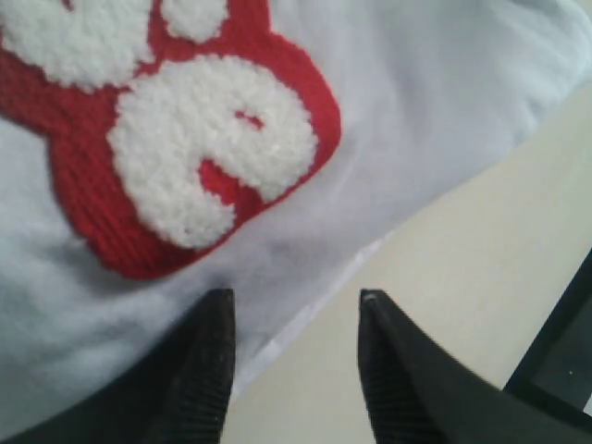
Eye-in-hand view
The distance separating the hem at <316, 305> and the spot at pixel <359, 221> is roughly 50 mm.
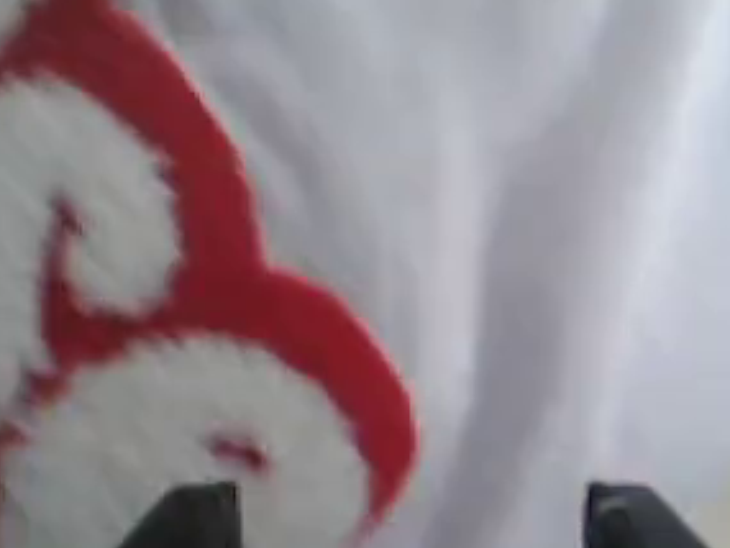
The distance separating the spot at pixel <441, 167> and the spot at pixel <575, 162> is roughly 28 mm.
